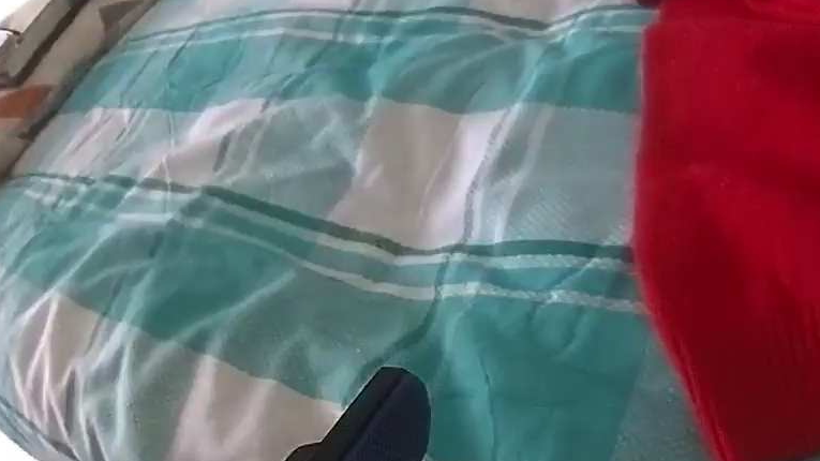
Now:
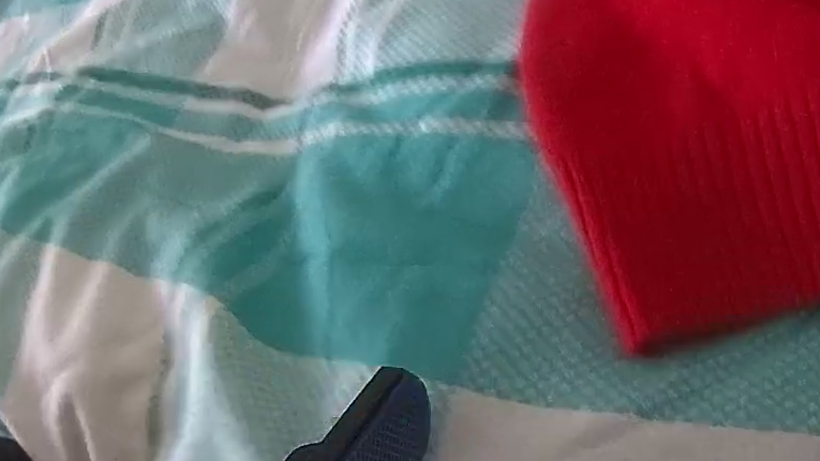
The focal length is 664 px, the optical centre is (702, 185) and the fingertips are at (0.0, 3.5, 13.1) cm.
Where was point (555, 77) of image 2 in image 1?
[662, 268]
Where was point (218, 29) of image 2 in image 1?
[345, 175]
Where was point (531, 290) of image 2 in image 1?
[649, 429]
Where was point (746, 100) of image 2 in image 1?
[806, 297]
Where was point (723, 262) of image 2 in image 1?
[788, 415]
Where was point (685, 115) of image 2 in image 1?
[762, 307]
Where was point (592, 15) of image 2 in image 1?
[688, 217]
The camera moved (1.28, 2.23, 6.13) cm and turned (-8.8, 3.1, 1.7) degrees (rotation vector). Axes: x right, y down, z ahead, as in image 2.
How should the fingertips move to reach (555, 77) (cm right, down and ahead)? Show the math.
Match in image 1: (662, 268)
Lens distortion: small
Without the rotation = (662, 268) rotated by (8.8, -3.1, -1.7) degrees = (627, 167)
Shift in y = 167 - 77 = 90 px
Pixels from centre = 167 - 185 = -18 px
Depth = (focal length * move down - pixels from centre * move ahead) / shift = (664 * 2.23 - (-18) * 6.13) / 90 = (1480.72 - (-110.34)) / 90 = 1591.06 / 90 = 17.7 cm
Right of the camera = (x - centre x) * depth / focal length = (555 - 702) * 17.7 / 664 = -3.9 cm
Down from the camera = (y - centre y) * depth / focal length = (77 - 185) * 17.7 / 664 = -2.9 cm
Offset = (right, down, depth) - fingertips = (-3.9, -2.9, 17.7) - (0.0, 3.5, 13.1) = (-3.9, -6.4, 4.6) cm
Between the fingers? no
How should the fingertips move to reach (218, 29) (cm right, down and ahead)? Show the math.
Match in image 1: (345, 175)
Lens distortion: too large to triangulate
Depth by eye ≈ 21.5 cm
Right of the camera ≈ -20.0 cm
Down from the camera ≈ -6.4 cm
Offset = (right, down, depth) - fingertips = (-20.0, -6.4, 21.5) - (0.0, 3.5, 13.1) = (-20.0, -9.9, 8.4) cm
Between the fingers? no
